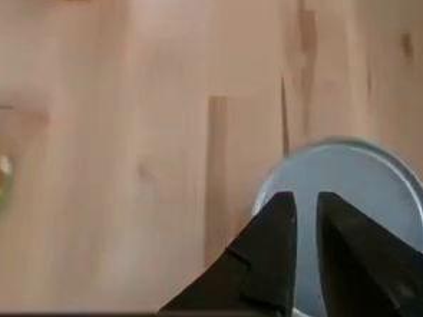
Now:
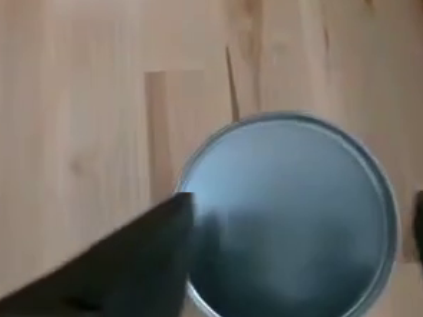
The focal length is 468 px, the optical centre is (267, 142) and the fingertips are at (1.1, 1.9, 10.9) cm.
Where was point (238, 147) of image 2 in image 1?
[308, 165]
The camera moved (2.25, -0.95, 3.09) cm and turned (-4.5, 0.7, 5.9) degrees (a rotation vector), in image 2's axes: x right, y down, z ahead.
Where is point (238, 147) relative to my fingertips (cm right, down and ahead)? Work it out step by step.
In image 1: (308, 165)
Lens distortion: small
Corrected for the turn = (308, 165) rotated by (4.5, -0.7, -5.9) degrees = (302, 124)
Parallax in x = 302 - 238 = 64 px
Pixels from centre = 302 - 267 = 35 px
Depth = (focal length * move right - pixels from centre * move ahead) / parallax = (468 * 2.25 - 35 * 3.09) / 64 = (1053 - 108.15) / 64 = 944.85 / 64 = 14.8 cm
Right of the camera = (x - centre x) * depth / focal length = (238 - 267) * 14.8 / 468 = -0.9 cm
Down from the camera = (y - centre y) * depth / focal length = (147 - 142) * 14.8 / 468 = 0.2 cm
Offset = (right, down, depth) - fingertips = (-0.9, 0.2, 14.8) - (1.1, 1.9, 10.9) = (-2.0, -1.7, 3.9) cm
Between the fingers? no
